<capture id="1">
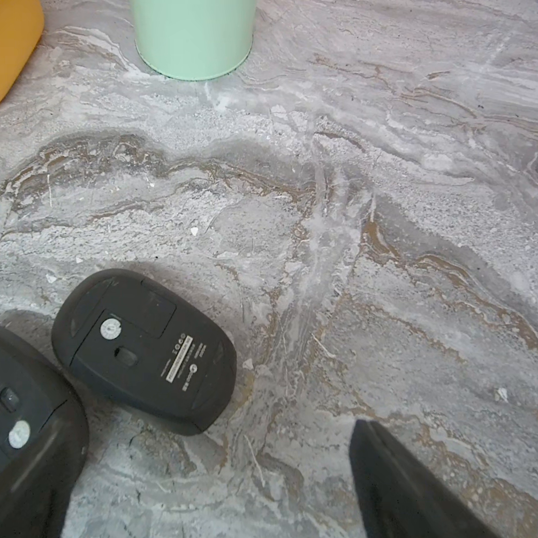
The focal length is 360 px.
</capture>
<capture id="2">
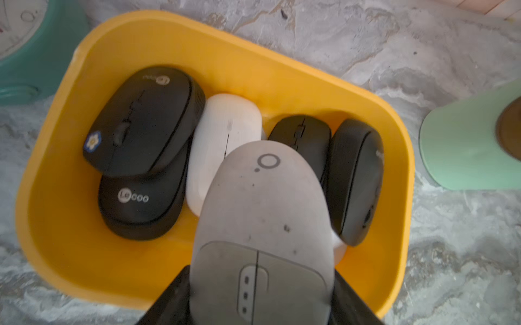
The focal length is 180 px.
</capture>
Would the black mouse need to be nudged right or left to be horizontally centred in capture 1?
right
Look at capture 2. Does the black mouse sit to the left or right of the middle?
right
